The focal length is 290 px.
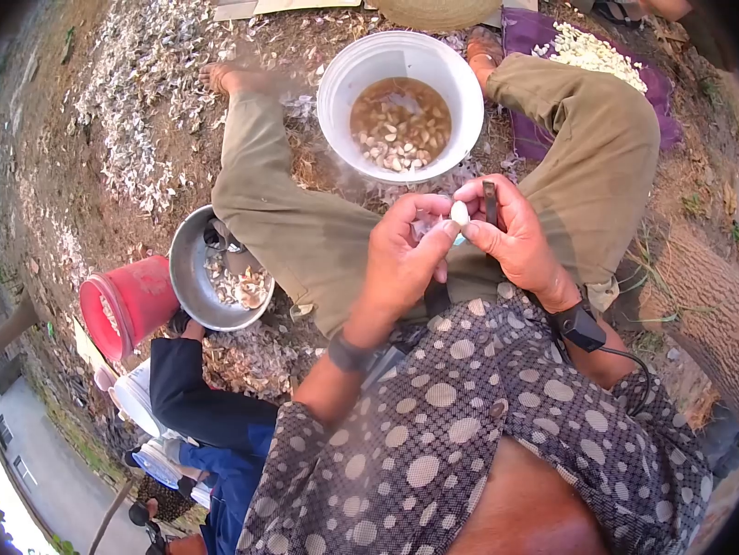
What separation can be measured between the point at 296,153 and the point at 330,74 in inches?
15.19

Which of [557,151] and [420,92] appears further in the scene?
[420,92]

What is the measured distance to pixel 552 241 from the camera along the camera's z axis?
0.32m

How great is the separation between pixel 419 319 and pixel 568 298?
0.19 m

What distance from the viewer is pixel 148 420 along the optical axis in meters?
0.82

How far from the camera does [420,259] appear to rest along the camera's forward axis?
0.867 feet

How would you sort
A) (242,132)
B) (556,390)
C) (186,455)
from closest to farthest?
(556,390)
(242,132)
(186,455)

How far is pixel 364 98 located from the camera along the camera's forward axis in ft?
1.92

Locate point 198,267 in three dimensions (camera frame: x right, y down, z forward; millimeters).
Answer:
(-564, -36, 818)

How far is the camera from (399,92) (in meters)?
0.57

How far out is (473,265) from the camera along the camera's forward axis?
1.228ft

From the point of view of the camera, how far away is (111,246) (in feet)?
3.13

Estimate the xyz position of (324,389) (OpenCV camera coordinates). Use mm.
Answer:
(-55, 137, 329)

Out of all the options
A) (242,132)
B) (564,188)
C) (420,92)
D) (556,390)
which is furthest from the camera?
(420,92)

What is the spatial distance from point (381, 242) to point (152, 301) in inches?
37.02

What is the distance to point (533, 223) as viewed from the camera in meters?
0.24

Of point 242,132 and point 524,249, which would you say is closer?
point 524,249

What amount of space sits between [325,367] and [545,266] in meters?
0.28

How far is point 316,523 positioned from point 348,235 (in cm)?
37.9

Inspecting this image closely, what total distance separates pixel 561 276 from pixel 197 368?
912 millimetres

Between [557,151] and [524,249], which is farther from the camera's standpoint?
[557,151]

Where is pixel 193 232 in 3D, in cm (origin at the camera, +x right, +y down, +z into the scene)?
(-55.4, -14.8, 76.8)

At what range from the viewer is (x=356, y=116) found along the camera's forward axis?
1.990ft
